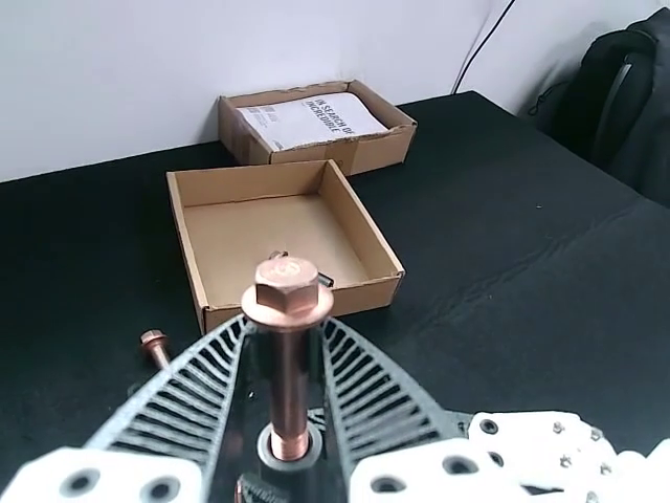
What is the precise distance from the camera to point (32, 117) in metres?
0.394

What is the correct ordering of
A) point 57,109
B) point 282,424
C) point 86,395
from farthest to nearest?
point 57,109
point 86,395
point 282,424

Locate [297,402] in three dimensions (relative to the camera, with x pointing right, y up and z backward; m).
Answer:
(-0.011, -0.041, -0.131)

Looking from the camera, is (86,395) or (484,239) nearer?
(86,395)

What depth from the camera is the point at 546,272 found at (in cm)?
43.8

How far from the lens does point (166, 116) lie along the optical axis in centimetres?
46.8

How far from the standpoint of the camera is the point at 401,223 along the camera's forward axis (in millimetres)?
468

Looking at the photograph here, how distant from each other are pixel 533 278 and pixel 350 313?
0.180 m

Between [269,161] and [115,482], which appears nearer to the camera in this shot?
[115,482]

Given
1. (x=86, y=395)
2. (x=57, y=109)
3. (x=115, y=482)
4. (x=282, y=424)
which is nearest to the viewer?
(x=115, y=482)

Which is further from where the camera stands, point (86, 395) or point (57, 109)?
point (57, 109)

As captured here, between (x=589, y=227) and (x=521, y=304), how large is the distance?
16.1cm

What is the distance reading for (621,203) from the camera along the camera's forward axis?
1.787 feet

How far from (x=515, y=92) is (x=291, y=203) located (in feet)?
1.892

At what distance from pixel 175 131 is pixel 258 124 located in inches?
3.30

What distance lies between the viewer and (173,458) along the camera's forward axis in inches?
3.12

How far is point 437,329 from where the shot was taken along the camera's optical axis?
371mm

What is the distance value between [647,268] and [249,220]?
384mm

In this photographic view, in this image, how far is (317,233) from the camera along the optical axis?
436mm

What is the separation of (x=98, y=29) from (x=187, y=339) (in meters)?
0.262

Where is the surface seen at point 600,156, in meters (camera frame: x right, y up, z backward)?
(0.440, 0.162, -0.789)

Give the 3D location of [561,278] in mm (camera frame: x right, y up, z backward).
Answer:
(207, -22, -435)

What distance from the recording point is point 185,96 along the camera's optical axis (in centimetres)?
46.7
